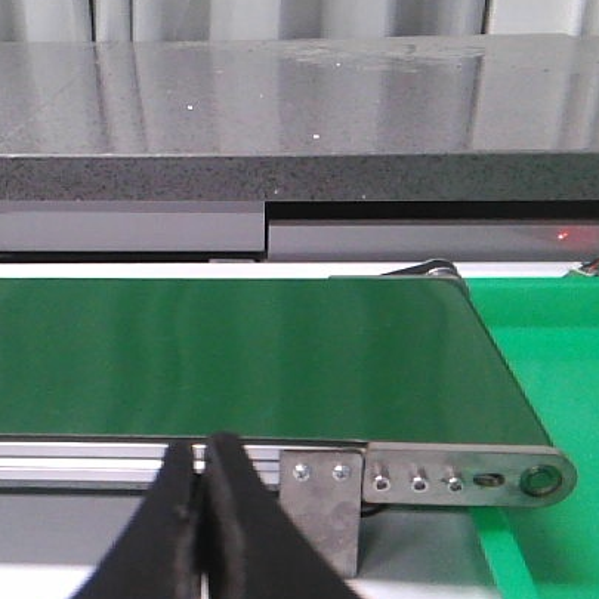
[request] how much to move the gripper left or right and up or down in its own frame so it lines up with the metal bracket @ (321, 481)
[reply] The gripper should go 1.9 in right and 4.1 in down.
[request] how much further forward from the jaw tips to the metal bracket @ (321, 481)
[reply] It's 6.1 in.
